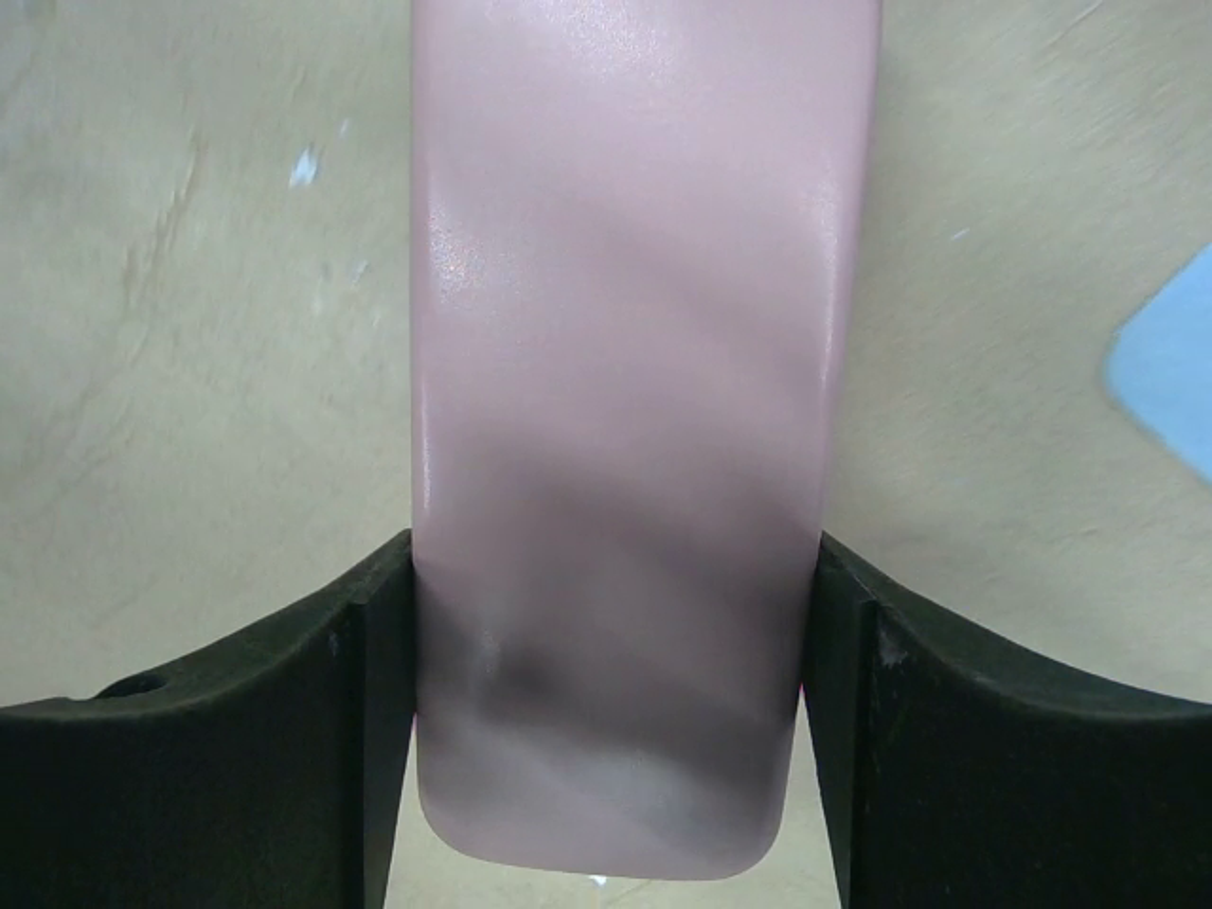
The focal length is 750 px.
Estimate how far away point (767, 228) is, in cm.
11.0
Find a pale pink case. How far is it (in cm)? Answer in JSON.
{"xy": [635, 379], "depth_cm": 11.6}
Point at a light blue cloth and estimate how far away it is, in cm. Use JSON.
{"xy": [1173, 370], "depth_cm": 15.8}
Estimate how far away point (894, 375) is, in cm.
16.4
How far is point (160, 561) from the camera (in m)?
0.200
